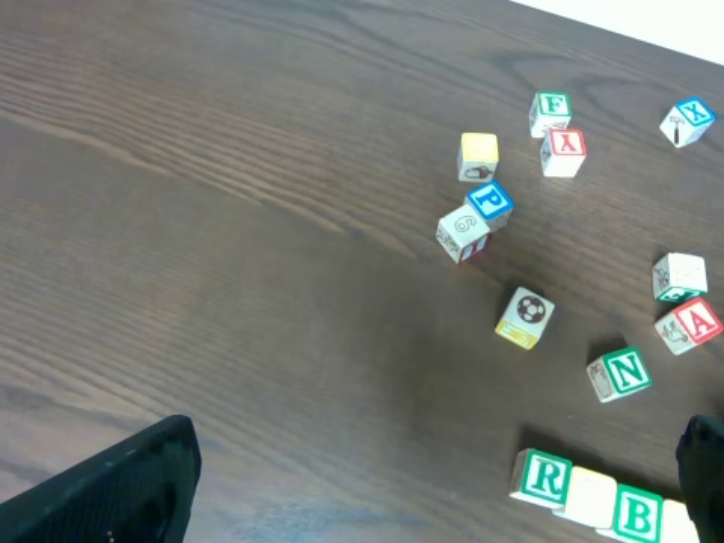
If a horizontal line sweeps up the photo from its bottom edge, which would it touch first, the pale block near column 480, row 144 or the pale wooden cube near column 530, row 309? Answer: the pale wooden cube
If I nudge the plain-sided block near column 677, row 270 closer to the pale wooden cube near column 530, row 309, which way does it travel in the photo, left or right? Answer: left
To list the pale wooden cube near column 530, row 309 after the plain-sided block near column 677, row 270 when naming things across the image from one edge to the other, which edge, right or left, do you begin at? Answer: right
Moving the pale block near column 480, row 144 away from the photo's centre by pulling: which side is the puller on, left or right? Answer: right
